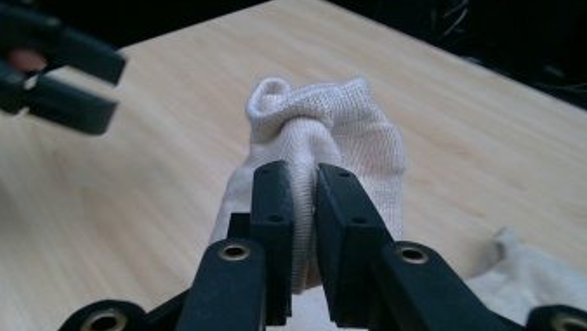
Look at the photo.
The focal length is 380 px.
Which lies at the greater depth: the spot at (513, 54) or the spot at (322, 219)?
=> the spot at (513, 54)
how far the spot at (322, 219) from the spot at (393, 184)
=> 0.043 meters
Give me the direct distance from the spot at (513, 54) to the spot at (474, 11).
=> 0.237 meters
